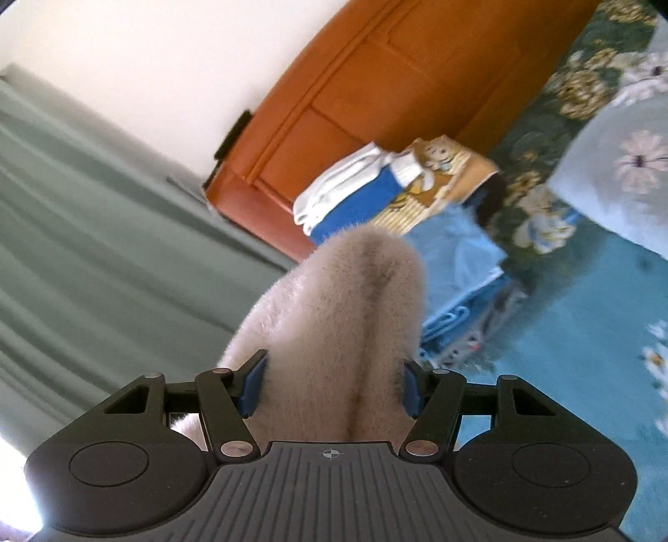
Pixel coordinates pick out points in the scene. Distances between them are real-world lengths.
- range point (353, 476) to point (474, 211): 28.7in
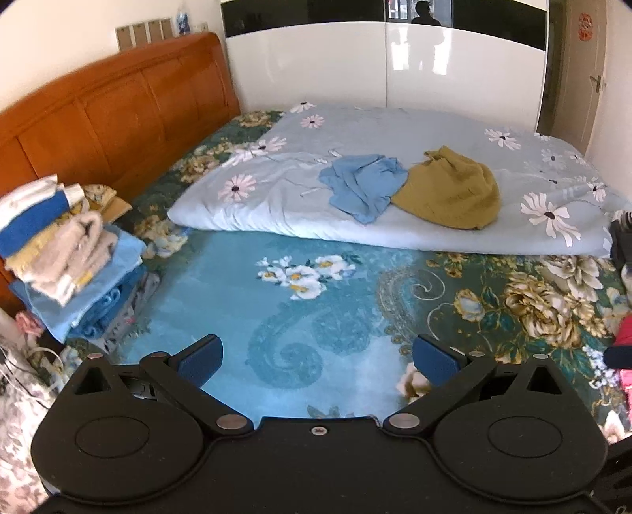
- range point (236, 17) to point (463, 266): 79.5in
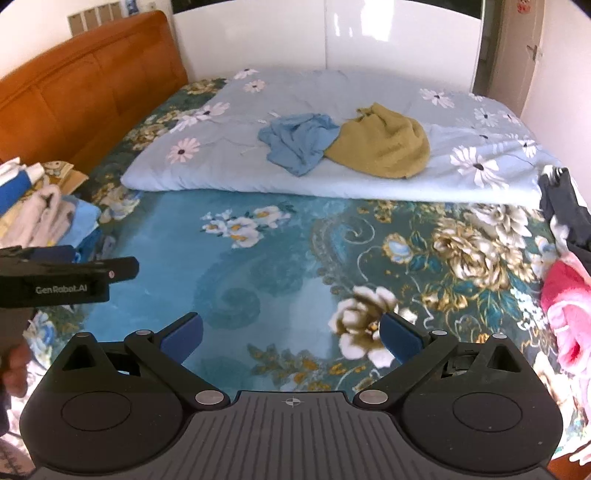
- range point (368, 270) to point (290, 360): 9.6in
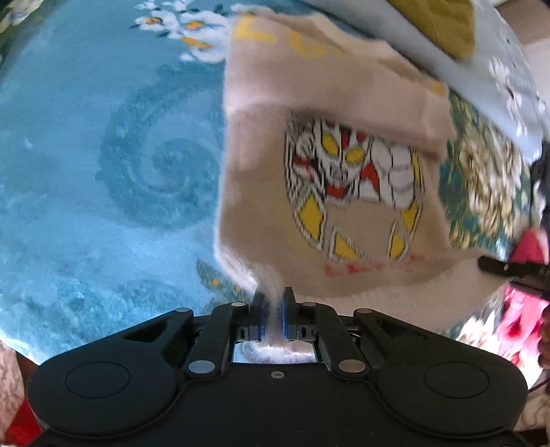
- range point (381, 63) to point (466, 112): 10.3in
